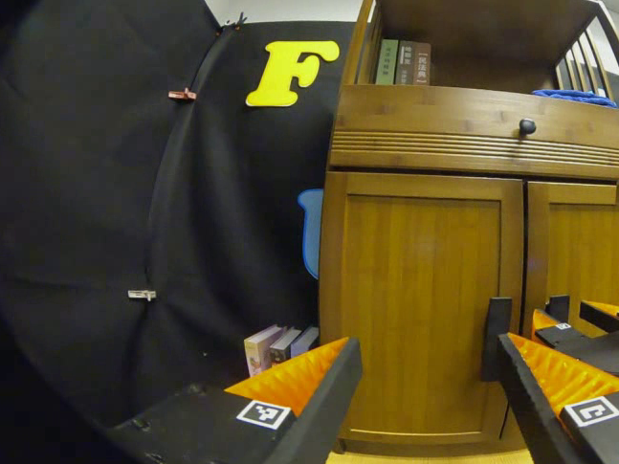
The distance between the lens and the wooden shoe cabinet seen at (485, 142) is 0.357 metres.
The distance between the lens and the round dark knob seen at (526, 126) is 0.321 metres.
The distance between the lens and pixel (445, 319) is 0.381 metres.
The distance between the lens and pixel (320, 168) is 0.890 metres.
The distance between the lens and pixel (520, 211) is 0.342 metres.
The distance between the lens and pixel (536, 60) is 0.622 metres.
